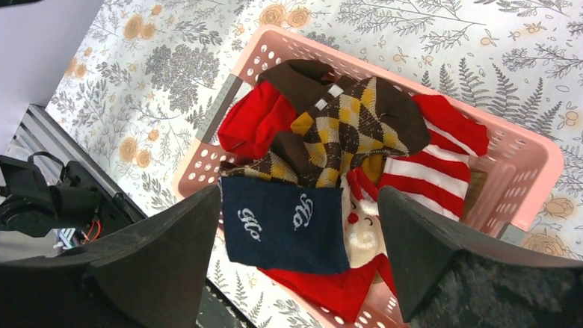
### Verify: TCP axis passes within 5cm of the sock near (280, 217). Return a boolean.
false

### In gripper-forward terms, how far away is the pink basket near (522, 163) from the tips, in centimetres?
Roughly 8.4cm ahead of the tips.

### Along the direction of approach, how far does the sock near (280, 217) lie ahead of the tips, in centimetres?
Roughly 5.0cm.

